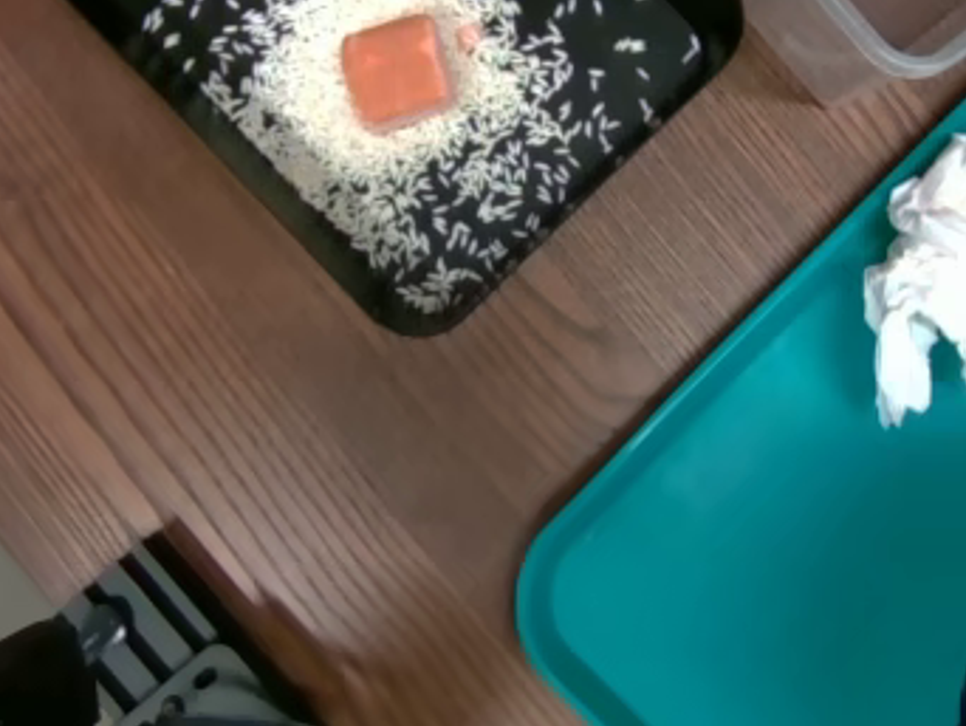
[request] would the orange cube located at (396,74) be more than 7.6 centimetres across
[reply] no
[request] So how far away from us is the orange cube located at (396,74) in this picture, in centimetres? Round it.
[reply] around 36 centimetres
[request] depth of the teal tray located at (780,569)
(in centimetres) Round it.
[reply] around 39 centimetres
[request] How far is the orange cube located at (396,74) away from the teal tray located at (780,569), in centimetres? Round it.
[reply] around 26 centimetres
